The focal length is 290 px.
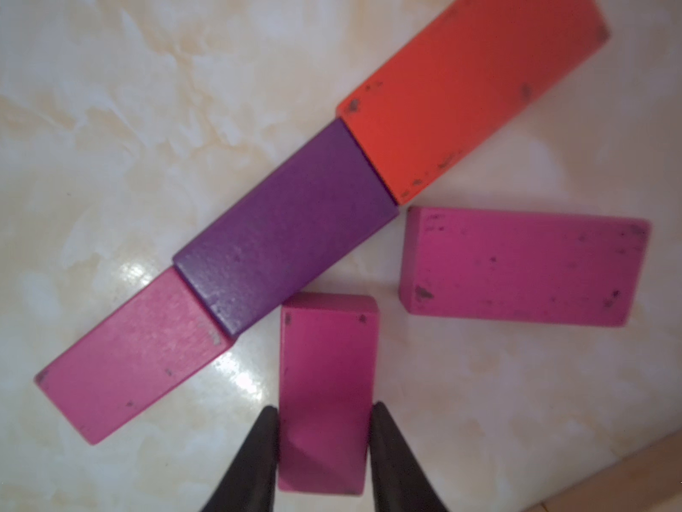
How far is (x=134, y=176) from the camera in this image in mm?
87

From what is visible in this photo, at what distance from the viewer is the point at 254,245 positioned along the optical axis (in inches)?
3.09

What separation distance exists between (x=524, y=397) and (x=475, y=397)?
1.7cm

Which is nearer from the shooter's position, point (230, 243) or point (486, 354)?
point (230, 243)

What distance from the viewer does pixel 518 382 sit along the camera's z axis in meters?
0.106

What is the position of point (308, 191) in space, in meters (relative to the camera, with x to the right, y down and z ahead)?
(-0.009, -0.016, 0.077)

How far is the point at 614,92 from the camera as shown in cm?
8.9

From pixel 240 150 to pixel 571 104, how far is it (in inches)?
3.90

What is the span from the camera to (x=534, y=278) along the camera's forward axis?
0.084 metres

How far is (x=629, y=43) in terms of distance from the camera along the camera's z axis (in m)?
0.087

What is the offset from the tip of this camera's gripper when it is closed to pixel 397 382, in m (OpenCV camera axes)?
(0.027, -0.009, 0.009)

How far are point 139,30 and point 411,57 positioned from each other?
7.8 cm

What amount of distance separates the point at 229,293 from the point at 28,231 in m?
0.076

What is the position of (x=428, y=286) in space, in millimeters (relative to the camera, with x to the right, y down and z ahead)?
(24, 8, 83)

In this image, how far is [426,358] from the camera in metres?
0.103

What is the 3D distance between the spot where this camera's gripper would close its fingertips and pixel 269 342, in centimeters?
2.9

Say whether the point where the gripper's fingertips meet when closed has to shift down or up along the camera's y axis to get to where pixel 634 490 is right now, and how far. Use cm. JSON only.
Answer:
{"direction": "down", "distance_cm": 2.2}

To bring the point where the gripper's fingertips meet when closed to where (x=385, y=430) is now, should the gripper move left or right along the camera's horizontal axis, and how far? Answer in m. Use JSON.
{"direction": "right", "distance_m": 0.019}

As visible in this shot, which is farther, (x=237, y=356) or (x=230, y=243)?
(x=237, y=356)

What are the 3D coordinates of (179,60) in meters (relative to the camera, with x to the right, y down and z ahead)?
(-0.048, -0.054, 0.082)

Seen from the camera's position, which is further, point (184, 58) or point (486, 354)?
point (486, 354)

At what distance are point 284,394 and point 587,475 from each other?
0.385ft

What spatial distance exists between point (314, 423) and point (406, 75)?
9.4 cm

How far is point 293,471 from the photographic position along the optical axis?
0.296ft

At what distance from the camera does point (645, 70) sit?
8.9 centimetres
